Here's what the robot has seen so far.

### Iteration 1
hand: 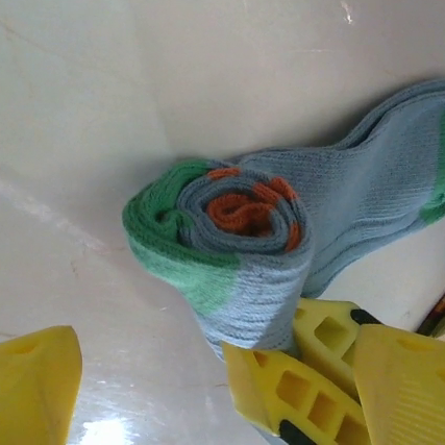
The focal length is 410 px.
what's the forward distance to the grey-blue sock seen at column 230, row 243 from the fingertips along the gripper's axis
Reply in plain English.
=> Along where the gripper points, the separation between its tips and the grey-blue sock seen at column 230, row 243 is 2.9 cm.

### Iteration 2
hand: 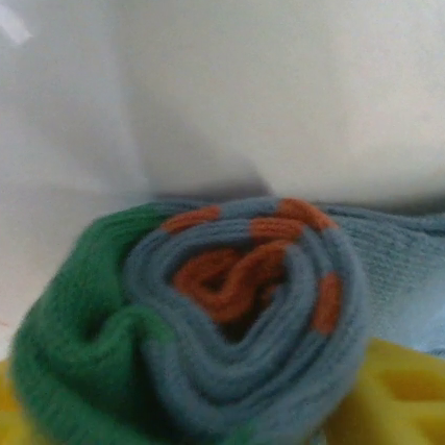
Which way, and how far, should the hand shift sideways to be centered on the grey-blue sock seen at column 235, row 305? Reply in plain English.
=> The left/right gap between the gripper fingers and the grey-blue sock seen at column 235, row 305 measures 0.3 cm to the right.
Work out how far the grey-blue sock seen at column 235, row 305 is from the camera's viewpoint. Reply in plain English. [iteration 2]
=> The grey-blue sock seen at column 235, row 305 has a depth from the camera of 7.7 cm.
